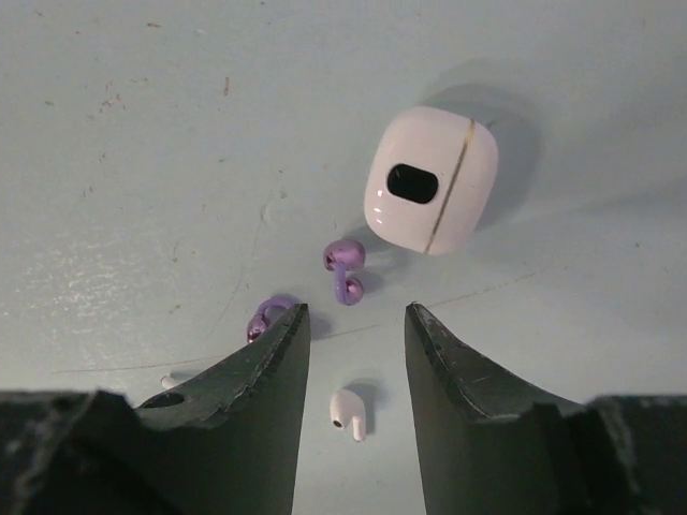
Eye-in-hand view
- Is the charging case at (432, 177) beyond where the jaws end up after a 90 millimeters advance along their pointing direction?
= No
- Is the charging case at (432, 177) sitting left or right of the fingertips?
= right
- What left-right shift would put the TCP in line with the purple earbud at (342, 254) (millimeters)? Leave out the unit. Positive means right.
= -6
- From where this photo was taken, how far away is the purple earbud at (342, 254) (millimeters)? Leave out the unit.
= 195
